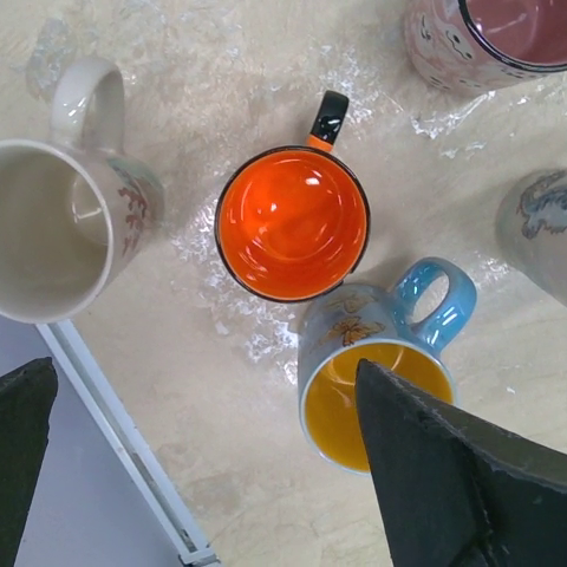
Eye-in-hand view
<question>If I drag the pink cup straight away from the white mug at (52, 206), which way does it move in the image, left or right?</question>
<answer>right</answer>
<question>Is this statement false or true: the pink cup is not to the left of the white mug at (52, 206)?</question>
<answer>true</answer>
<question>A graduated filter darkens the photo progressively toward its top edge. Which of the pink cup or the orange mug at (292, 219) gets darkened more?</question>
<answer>the pink cup</answer>
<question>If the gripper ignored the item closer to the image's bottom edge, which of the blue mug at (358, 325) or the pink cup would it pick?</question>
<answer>the pink cup</answer>
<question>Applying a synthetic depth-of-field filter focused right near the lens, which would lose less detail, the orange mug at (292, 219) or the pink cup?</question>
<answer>the pink cup</answer>
